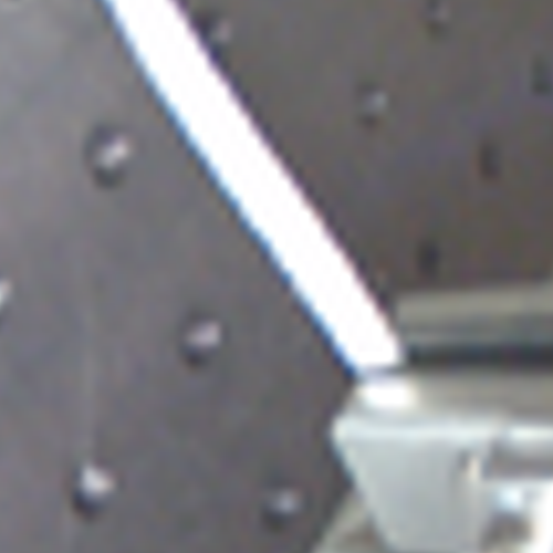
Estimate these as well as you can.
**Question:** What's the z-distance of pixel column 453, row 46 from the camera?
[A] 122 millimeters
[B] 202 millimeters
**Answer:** B

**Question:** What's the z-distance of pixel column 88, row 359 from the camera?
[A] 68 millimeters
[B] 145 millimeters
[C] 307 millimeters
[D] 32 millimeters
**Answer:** B

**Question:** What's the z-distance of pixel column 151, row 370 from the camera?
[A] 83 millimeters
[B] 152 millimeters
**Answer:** B

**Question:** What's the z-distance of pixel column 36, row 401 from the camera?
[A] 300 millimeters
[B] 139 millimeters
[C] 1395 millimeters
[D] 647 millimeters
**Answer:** B

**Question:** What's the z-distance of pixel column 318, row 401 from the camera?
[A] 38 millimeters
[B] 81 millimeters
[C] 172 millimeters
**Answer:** C

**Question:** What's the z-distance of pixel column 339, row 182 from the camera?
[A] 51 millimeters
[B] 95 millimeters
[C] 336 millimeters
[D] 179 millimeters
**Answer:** D

